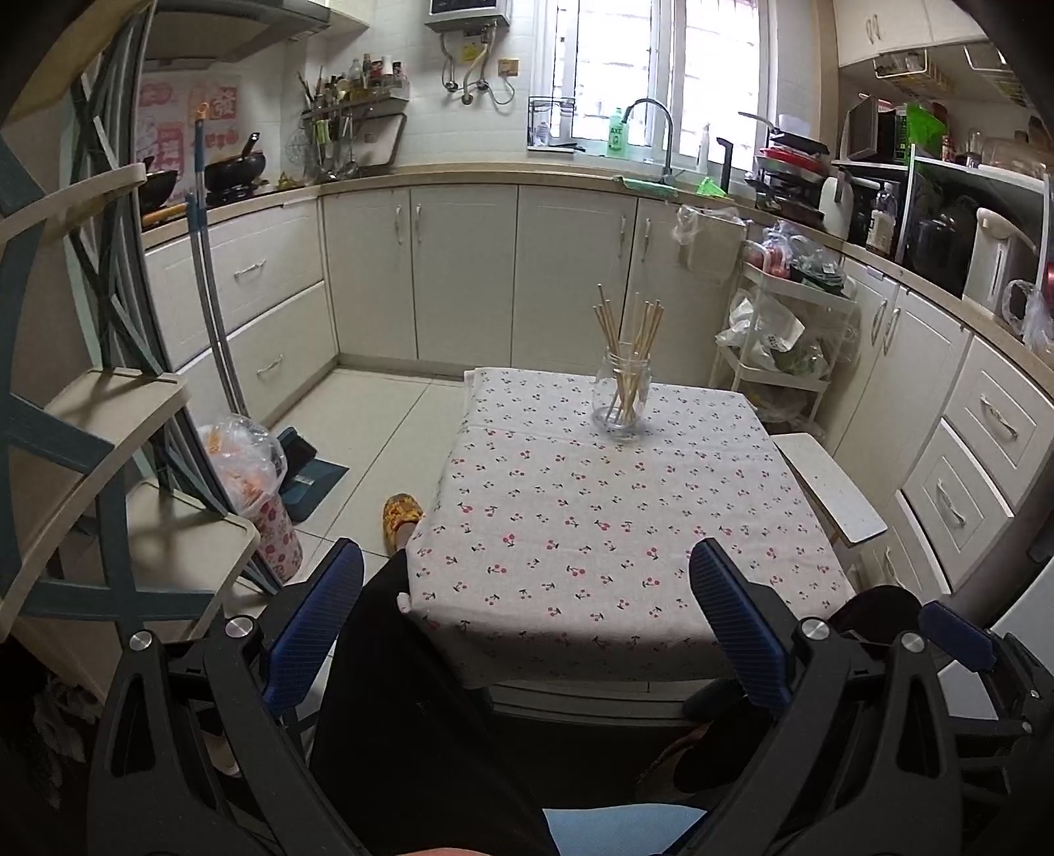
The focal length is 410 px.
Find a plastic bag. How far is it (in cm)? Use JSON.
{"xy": [247, 459], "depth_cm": 66.6}
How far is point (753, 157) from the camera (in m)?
1.355
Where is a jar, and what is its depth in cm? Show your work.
Pixel: (620, 388)
Opposite edges: (594, 383), (648, 394)
Size in the image = sqrt((648 - 594)**2 + (394 - 383)**2) = 55 px
Actual size ~ 8.4 cm
Distance = focal length * actual size / size in the image = 410 * 8.4 / 55 = 62.6 cm
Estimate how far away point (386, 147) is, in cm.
143.4
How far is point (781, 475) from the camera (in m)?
0.539
